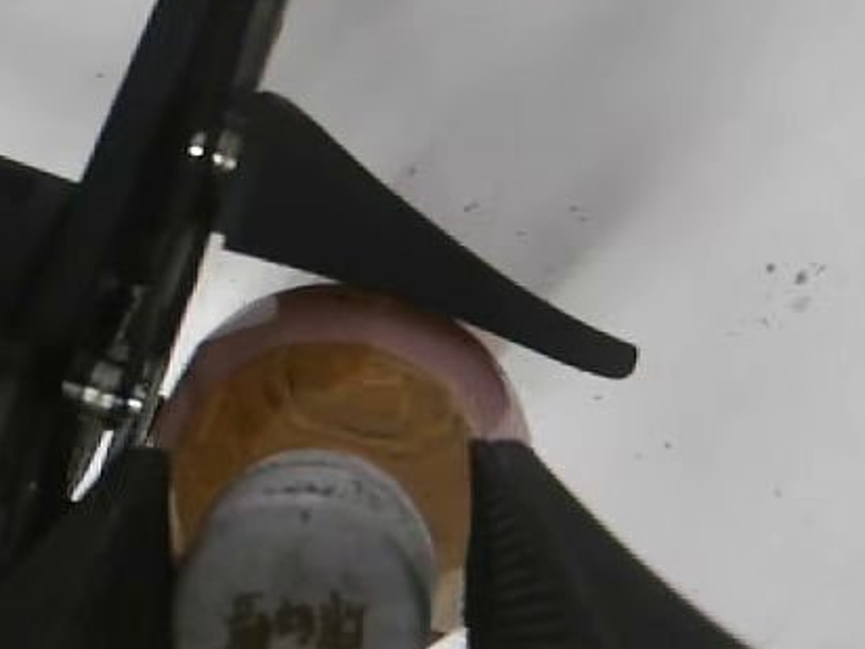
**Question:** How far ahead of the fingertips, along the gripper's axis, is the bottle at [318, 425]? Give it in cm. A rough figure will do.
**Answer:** Roughly 2 cm.

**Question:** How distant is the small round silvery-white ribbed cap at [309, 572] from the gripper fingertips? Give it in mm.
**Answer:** Estimated at 15 mm.

